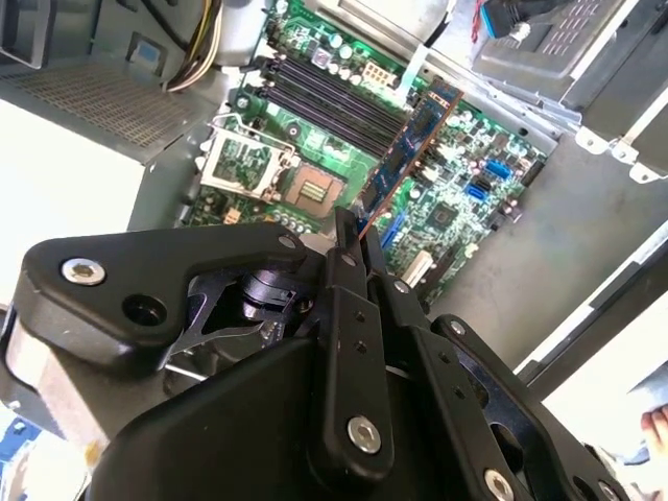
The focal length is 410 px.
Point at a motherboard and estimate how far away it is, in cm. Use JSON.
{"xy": [314, 124], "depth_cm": 31.9}
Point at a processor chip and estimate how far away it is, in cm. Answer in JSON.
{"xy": [314, 192], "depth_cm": 35.1}
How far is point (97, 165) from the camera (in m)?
0.192
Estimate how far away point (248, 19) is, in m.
0.297
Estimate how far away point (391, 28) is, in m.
0.302
